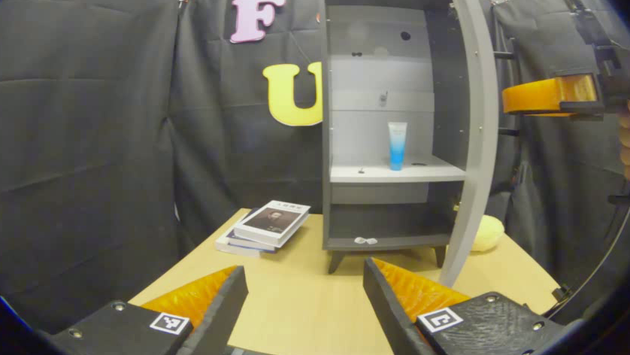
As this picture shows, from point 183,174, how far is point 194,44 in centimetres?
76.5

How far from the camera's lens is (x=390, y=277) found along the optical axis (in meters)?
0.136

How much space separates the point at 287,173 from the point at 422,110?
2.170 ft

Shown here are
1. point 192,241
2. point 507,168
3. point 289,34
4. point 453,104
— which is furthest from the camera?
point 192,241

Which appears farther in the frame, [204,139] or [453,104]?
[204,139]

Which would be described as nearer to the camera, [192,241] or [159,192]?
[159,192]

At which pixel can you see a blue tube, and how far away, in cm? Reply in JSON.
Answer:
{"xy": [397, 145], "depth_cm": 60.3}

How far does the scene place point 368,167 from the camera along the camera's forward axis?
0.668 metres

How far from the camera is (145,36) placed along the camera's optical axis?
0.744 meters

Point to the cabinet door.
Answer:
(474, 102)

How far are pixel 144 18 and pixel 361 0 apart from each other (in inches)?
40.73

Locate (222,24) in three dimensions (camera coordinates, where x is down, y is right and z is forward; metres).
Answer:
(-0.861, -0.460, 0.908)

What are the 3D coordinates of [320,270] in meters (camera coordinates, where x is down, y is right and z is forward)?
(0.338, 0.021, 0.716)

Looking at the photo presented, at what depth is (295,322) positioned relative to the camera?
19.58 inches

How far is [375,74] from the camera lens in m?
0.766

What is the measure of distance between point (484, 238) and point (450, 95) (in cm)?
57.3

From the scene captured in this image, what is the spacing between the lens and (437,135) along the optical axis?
76.8 centimetres

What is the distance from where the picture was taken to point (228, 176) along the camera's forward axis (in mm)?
1155

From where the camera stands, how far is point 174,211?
1089 millimetres
